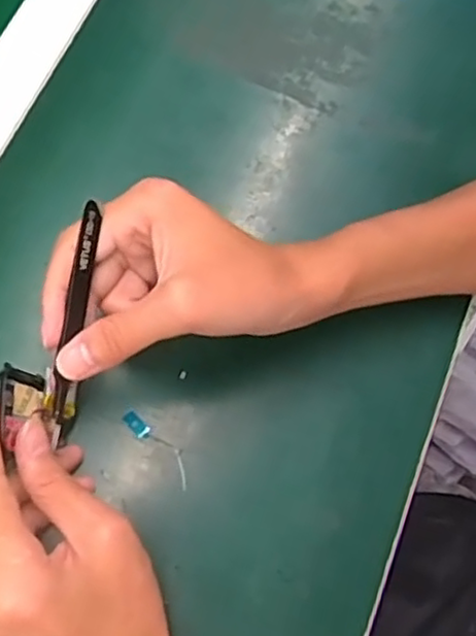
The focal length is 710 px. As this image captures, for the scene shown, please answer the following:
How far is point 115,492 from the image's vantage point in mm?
367

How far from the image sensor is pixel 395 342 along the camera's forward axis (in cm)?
41.7

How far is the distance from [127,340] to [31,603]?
11.9 centimetres

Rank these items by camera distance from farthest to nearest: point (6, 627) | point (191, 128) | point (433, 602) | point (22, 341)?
1. point (433, 602)
2. point (191, 128)
3. point (22, 341)
4. point (6, 627)

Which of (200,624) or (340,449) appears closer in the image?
(200,624)

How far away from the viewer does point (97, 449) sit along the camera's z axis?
373 millimetres

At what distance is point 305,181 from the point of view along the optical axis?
0.45 metres

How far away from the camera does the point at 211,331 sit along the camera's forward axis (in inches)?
12.96

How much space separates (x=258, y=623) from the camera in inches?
14.00

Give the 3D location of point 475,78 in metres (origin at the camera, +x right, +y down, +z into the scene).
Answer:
(0.160, -0.162, 0.495)

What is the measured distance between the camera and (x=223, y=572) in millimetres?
363

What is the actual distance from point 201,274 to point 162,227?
3.0cm

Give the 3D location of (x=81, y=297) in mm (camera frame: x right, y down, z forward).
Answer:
(-74, -10, 332)

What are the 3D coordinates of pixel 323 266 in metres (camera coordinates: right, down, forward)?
(0.041, -0.025, 0.349)

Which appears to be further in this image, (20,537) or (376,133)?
(376,133)

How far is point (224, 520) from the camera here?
0.37 metres

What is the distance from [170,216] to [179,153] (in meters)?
0.12

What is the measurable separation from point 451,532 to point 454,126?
11.53 inches

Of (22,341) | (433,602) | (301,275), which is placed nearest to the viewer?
(301,275)

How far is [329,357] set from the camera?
411mm

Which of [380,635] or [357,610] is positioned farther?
[380,635]

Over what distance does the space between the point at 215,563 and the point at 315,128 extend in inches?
10.94

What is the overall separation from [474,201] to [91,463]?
0.25 meters
